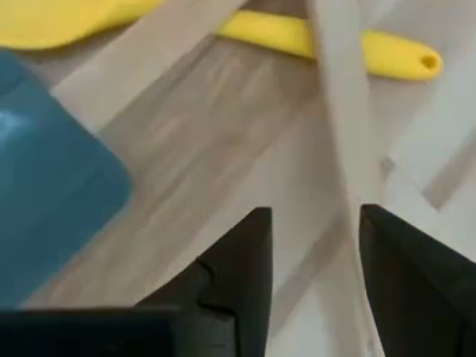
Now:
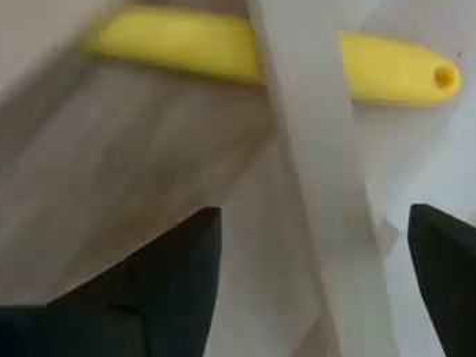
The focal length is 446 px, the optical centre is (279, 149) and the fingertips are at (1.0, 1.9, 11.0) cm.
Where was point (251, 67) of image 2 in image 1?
[308, 47]
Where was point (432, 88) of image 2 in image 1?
[421, 69]
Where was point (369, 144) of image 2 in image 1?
[378, 103]
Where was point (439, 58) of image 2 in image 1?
[427, 49]
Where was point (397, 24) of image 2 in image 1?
[402, 22]
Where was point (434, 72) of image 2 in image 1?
[422, 58]
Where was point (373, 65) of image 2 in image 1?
[382, 52]
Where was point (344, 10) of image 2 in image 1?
[368, 13]
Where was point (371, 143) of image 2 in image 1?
[379, 102]
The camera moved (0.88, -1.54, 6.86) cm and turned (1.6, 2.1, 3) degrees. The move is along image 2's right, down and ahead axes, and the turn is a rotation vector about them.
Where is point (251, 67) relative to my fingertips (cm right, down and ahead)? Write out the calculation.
In image 1: (308, 47)
Lens distortion: small
Corrected for the turn = (308, 47) rotated by (-1.6, -2.1, -3) degrees = (286, 59)
Parallax in x = 286 - 251 = 35 px
Pixels from centre = 286 - 279 = 7 px
Depth = (focal length * move right - pixels from centre * move ahead) / parallax = (446 * 0.88 - 7 * 6.86) / 35 = (392.48 - 48.02) / 35 = 344.46 / 35 = 9.8 cm
Right of the camera = (x - centre x) * depth / focal length = (251 - 279) * 9.8 / 446 = -0.6 cm
Down from the camera = (y - centre y) * depth / focal length = (67 - 149) * 9.8 / 446 = -1.8 cm
Offset = (right, down, depth) - fingertips = (-0.6, -1.8, 9.8) - (1.0, 1.9, 11.0) = (-1.6, -3.7, -1.2) cm
Would the fingertips close on that exact spot? no
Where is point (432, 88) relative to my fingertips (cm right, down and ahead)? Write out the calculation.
In image 1: (421, 69)
Lens distortion: small
Corrected for the turn = (421, 69) rotated by (-1.6, -2.1, -3) degrees = (399, 76)
Parallax in x = 399 - 432 = -33 px
Pixels from centre = 399 - 279 = 120 px
Depth = (focal length * move right - pixels from centre * move ahead) / parallax = (446 * 0.88 - 120 * 6.86) / (-33) = (392.48 - 823.2) / (-33) = -430.72 / (-33) = 13.1 cm
Right of the camera = (x - centre x) * depth / focal length = (432 - 279) * 13.1 / 446 = 4.5 cm
Down from the camera = (y - centre y) * depth / focal length = (88 - 149) * 13.1 / 446 = -1.8 cm
Offset = (right, down, depth) - fingertips = (4.5, -1.8, 13.1) - (1.0, 1.9, 11.0) = (3.5, -3.7, 2.1) cm
Would the fingertips close on that exact spot? no
